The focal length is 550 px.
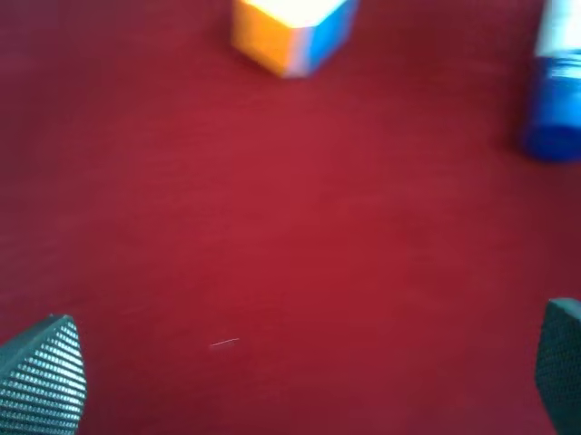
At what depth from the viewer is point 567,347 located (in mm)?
105

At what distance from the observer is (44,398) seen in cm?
10.6

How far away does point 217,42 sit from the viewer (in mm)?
395

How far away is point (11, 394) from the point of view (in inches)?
3.83

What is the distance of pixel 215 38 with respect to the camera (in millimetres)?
396

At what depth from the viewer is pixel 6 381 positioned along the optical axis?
3.79 inches

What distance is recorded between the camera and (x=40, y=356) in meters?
0.11
